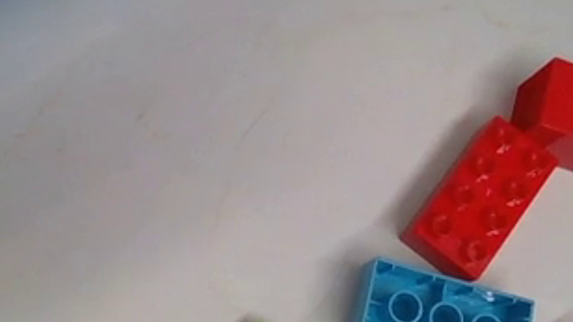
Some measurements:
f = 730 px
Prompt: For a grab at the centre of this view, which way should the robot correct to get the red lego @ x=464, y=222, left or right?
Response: right

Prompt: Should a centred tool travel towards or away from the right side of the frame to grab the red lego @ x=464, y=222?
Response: towards

